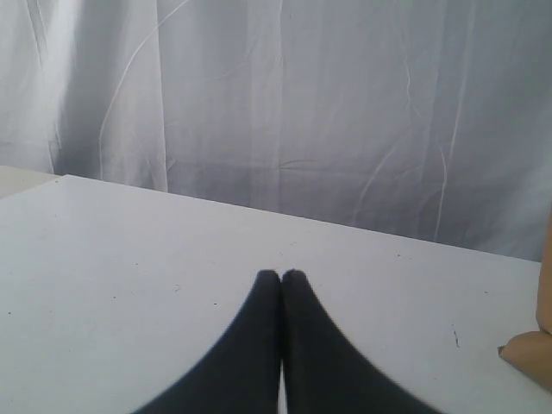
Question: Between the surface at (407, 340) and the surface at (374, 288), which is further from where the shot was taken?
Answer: The surface at (374, 288).

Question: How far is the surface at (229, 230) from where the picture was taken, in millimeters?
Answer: 682 millimetres.

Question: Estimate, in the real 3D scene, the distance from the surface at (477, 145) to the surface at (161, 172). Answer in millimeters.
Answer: 617 millimetres.

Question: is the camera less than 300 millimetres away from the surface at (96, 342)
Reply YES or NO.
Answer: NO.

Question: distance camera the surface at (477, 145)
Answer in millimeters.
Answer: 747 millimetres.

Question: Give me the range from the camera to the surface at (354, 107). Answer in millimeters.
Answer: 771 millimetres.

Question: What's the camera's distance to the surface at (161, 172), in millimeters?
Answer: 905 millimetres.

